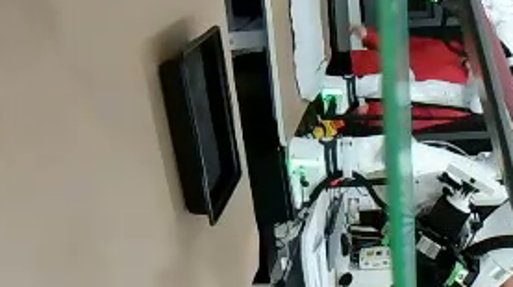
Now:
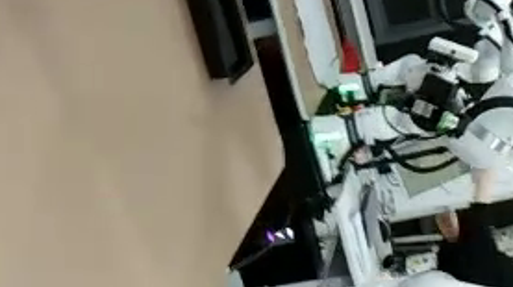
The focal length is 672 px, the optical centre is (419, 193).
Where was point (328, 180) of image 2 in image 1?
[298, 206]
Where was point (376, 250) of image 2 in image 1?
[335, 272]
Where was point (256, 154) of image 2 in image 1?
[232, 274]
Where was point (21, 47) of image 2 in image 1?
out of view
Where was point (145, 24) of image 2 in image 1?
[110, 193]
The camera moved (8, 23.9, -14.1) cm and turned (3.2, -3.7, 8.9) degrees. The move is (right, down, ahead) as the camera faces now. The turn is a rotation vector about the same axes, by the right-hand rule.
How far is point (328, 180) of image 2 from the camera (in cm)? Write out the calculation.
Same point in image 1: (298, 206)
Lens distortion: small
Without the rotation = (298, 206) rotated by (-3.2, 3.7, -8.9) degrees = (348, 258)
Disparity in y = 258 - 180 = 78 px
Pixels from centre = 258 - 193 = 65 px
Depth = (focal length * move down - pixels from centre * move ahead) / disparity = (672 * 23.9 - 65 * (-14.1)) / 78 = (16060.8 - (-916.5)) / 78 = 16977.3 / 78 = 217.7 cm
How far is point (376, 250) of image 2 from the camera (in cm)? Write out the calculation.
Same point in image 1: (335, 272)
Lens distortion: small
Without the rotation = (335, 272) rotated by (-3.2, 3.7, -8.9) degrees = (394, 318)
Disparity in y = 318 - 250 = 68 px
Pixels from centre = 318 - 193 = 125 px
Depth = (focal length * move down - pixels from centre * move ahead) / disparity = (672 * 23.9 - 125 * (-14.1)) / 68 = (16060.8 - (-1762.5)) / 68 = 17823.3 / 68 = 262.1 cm
